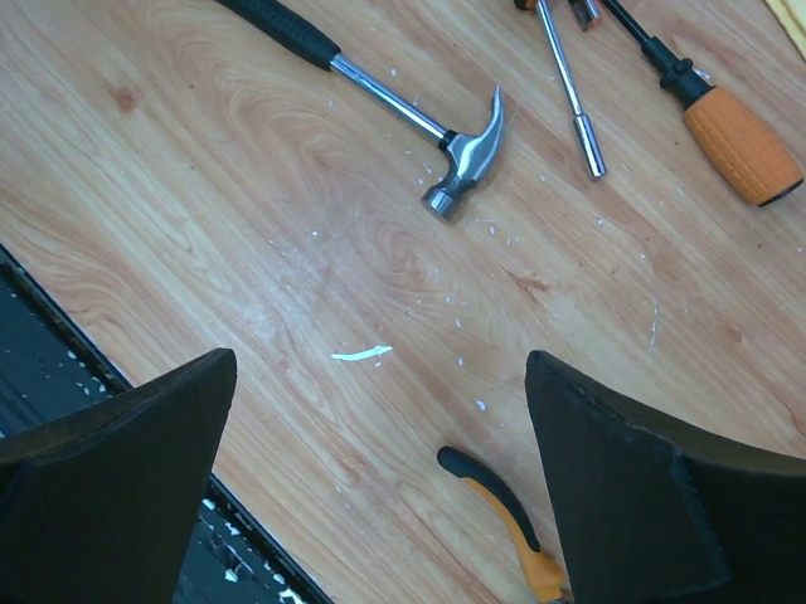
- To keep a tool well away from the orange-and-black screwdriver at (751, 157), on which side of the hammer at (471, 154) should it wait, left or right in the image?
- left
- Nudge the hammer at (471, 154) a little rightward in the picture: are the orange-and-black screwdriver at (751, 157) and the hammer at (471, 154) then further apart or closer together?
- closer together
